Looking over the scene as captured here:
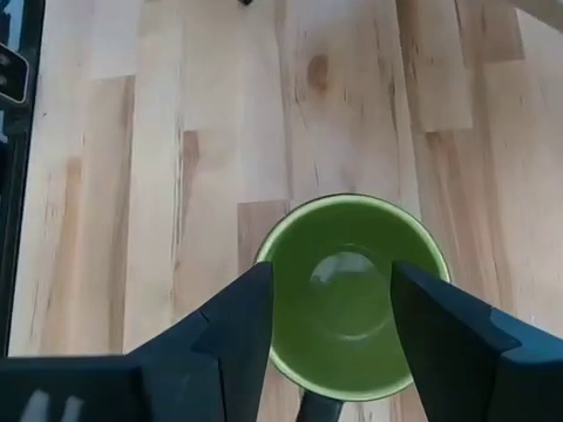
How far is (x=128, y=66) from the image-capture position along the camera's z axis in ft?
1.073

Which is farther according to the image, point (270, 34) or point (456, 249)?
point (270, 34)

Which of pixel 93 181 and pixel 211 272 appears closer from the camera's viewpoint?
pixel 211 272

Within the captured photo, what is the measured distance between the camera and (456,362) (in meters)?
0.069

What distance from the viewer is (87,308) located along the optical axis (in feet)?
0.956

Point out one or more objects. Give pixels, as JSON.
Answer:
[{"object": "green mug", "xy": [346, 292]}]

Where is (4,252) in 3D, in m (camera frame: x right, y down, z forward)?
(-0.221, 0.033, 0.313)

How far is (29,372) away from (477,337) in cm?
6.3

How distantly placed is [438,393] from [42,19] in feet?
1.419

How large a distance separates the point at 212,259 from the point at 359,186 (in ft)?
0.390

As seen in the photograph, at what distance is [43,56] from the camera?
0.347 metres

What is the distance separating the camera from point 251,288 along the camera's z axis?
0.084 meters

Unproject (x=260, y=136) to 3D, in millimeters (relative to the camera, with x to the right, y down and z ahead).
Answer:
(-15, -57, 293)

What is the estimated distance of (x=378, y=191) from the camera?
0.880 ft

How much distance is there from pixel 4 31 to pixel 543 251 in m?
0.453

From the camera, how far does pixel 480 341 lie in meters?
0.062

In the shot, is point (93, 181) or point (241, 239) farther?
point (93, 181)

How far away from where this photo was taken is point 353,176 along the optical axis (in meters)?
0.274
